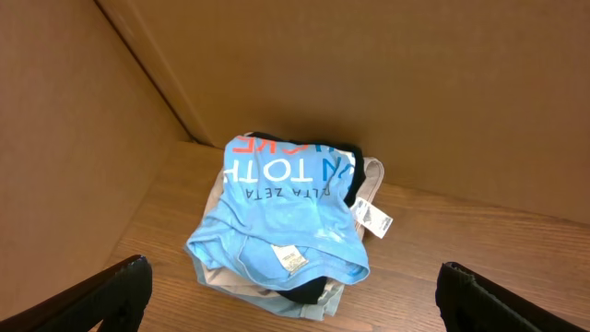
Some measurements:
[request] What is the fingertip distance to the light blue T-shirt seen at (281, 207)? Answer in a sentence.
[reply] From the end effector fingertips to the light blue T-shirt seen at (281, 207) it is 31.7 cm.
[request] How far past the fingertips, in the pointing direction, is the white label seen at (291, 259)? Answer in a sentence.
[reply] The gripper's remaining advance to be level with the white label seen at (291, 259) is 21.4 cm.
